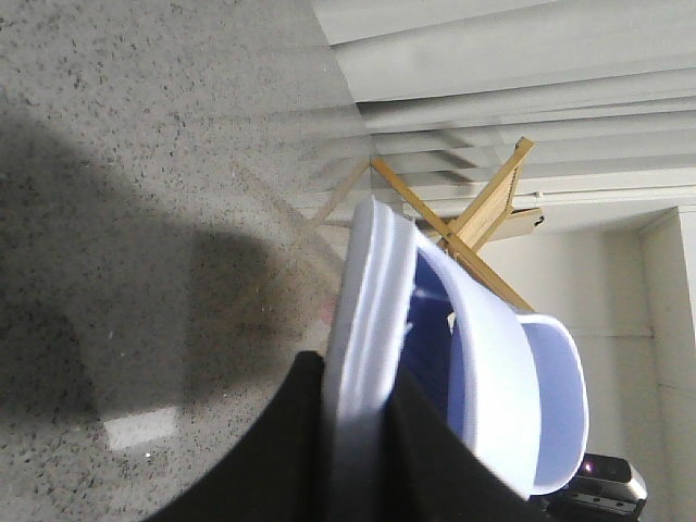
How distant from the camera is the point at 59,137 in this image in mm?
215

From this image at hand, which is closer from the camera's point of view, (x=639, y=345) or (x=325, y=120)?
(x=325, y=120)

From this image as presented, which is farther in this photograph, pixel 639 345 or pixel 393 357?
pixel 639 345

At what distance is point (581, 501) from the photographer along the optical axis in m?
0.424

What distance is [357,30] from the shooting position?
649 millimetres

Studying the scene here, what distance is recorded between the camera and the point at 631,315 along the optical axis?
1869mm

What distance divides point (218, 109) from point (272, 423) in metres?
0.307

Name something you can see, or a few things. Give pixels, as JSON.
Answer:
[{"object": "crossed wooden stand", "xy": [479, 223]}]

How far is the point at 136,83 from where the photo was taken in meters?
0.267

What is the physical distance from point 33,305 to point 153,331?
0.081 m

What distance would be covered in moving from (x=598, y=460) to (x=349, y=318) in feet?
1.437

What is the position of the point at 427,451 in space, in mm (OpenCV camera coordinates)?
(11, 30, 77)

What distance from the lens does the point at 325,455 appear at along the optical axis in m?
0.086

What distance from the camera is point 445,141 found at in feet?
3.602

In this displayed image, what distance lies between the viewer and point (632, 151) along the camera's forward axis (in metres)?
1.148

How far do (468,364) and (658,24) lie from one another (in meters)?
0.714

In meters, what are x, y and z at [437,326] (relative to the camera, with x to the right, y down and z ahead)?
(0.031, 0.030, 0.186)

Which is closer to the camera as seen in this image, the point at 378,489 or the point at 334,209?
the point at 378,489
